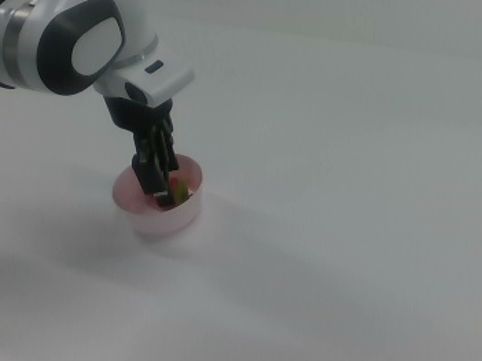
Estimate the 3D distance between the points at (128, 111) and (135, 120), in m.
0.013
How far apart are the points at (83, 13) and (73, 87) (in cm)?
7.5
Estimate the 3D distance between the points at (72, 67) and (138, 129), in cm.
17.1
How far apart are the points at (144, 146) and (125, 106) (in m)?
0.057
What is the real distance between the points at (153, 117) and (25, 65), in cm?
19.4
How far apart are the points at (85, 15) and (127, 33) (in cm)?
7.8
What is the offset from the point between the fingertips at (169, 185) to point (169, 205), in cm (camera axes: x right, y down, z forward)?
0.5, 1.8, -4.1
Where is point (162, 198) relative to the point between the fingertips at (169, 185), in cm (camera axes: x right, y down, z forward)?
-0.3, 0.8, -4.8
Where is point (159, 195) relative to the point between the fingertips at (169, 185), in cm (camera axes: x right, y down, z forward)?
-0.6, 0.5, -5.1
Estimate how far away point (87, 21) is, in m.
0.819
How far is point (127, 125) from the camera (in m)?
0.961
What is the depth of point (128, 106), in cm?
94.4
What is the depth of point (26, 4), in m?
0.828
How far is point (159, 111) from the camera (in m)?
0.965
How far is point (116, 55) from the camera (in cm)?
89.8
